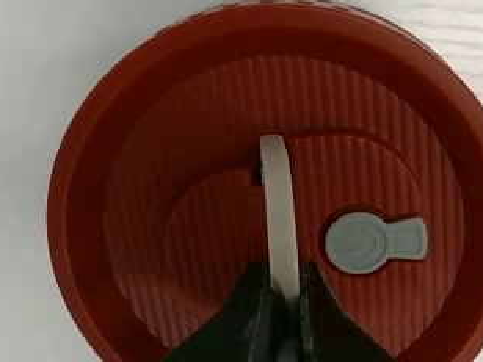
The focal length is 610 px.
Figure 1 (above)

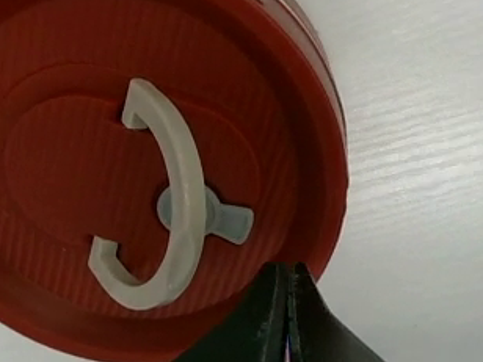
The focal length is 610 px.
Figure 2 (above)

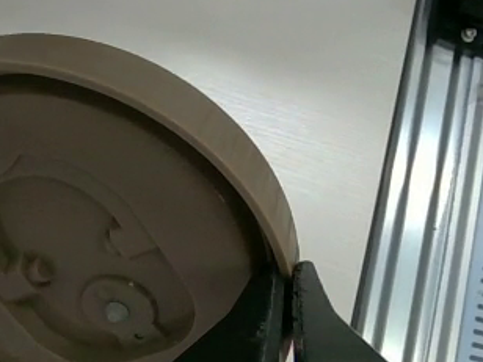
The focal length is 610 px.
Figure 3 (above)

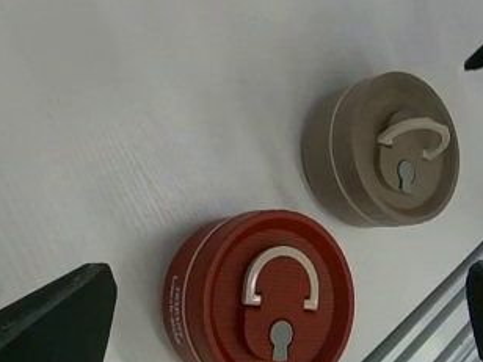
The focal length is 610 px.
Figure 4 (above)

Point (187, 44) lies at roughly 435 millimeters from the camera.
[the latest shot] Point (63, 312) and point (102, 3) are 323 millimeters apart.
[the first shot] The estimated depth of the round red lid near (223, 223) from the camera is 146 millimeters.
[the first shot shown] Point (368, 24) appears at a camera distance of 133 millimeters.
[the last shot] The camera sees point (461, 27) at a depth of 604 millimeters.
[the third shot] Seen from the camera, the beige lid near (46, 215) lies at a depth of 154 millimeters.
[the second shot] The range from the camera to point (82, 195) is 158 millimeters.
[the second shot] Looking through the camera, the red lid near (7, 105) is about 153 millimeters away.
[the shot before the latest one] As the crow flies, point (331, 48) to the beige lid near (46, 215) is 408 millimeters.
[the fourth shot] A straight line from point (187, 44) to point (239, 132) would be 71 millimeters long.
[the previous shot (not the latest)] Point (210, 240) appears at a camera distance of 145 millimeters.
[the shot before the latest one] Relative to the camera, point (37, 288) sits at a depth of 168 millimeters.
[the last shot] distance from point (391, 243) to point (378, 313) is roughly 61 millimeters
